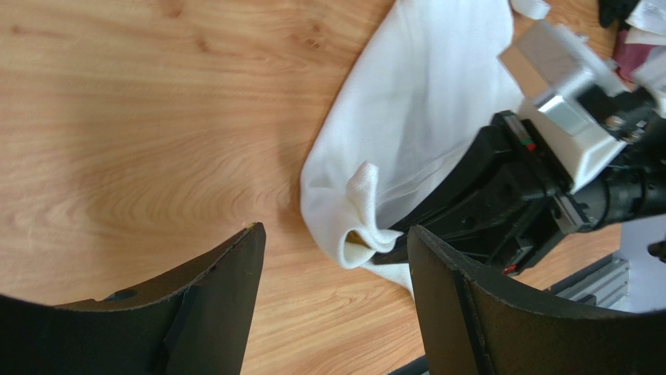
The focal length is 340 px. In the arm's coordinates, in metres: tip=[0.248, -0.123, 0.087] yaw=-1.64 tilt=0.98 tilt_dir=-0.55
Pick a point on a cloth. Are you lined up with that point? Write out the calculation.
Cloth: at (428, 85)
Going straight down, the gripper lands at: (263, 214)
Error right in the picture ~ 0.151 m
Error up in the picture ~ 0.105 m
Picture right, in the arm's axes = (cos(yaw), sin(yaw)) = (cos(-1.64), sin(-1.64)) = (-0.069, -0.998)
Picture up, in the arm's axes = (-sin(yaw), cos(yaw)) = (0.998, -0.069)
Move = error right * picture right + error up * picture up = 0.151 * (-0.069, -0.998) + 0.105 * (0.998, -0.069) = (0.094, -0.158) m
New position = tip + move = (0.248, -0.123) + (0.094, -0.158) = (0.342, -0.281) m
Length of the move = sqrt(0.094**2 + (-0.158)**2) = 0.184 m
Lined up (within 0.02 m)? 0.184 >= 0.02, so no
